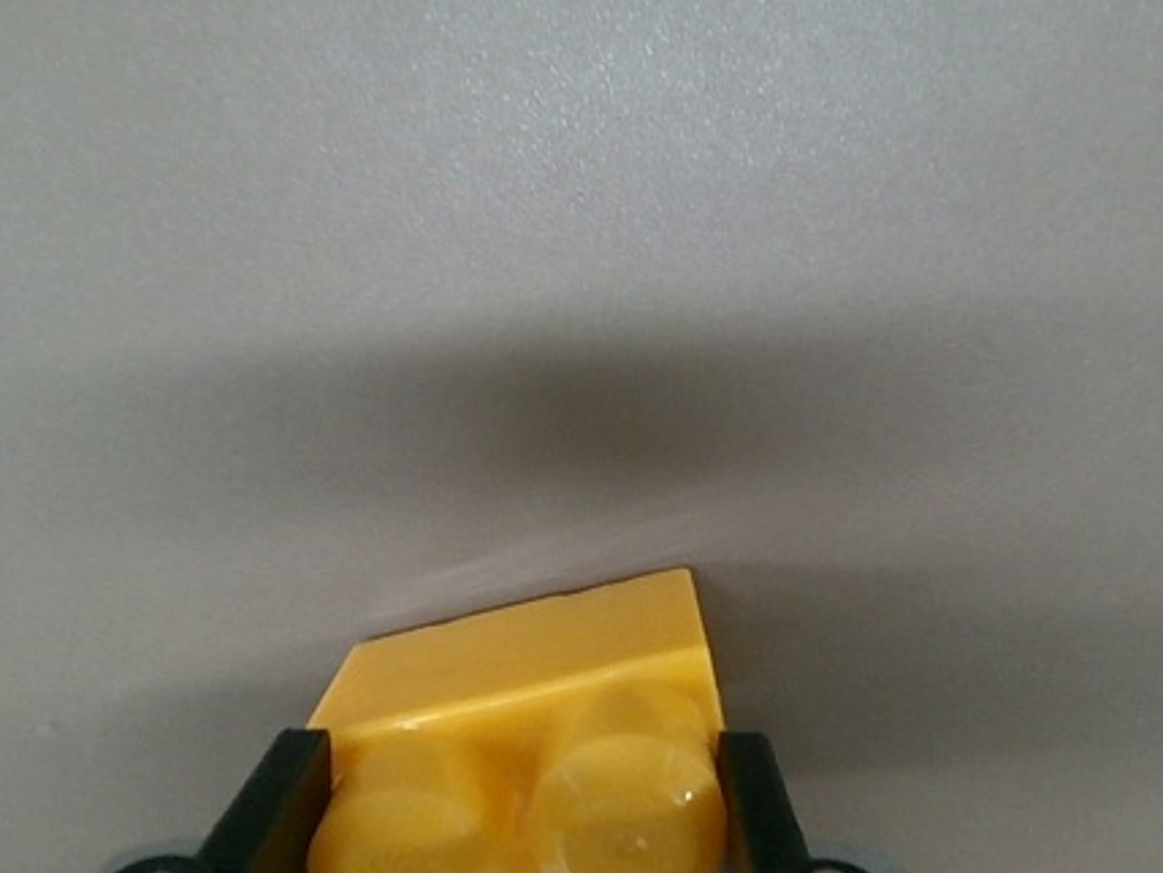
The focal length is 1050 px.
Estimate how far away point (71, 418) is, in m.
0.192
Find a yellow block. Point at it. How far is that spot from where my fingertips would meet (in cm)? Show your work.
Where the fingertips would meet: at (522, 785), depth ≈ 16.4 cm
Yellow block: at (529, 741), depth ≈ 15.5 cm
Ahead = object depth − fingertip depth = 15.5 − 16.4 = -0.9 cm
Right of the fingertips ≈ 0.2 cm
Down from the fingertips ≈ -1.0 cm
Distance = √(ahead² + right² + down²) = √((-0.9)² + 0.2² + (-1.0)²) = 1.4 cm
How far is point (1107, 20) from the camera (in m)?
0.173
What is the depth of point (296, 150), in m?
0.182
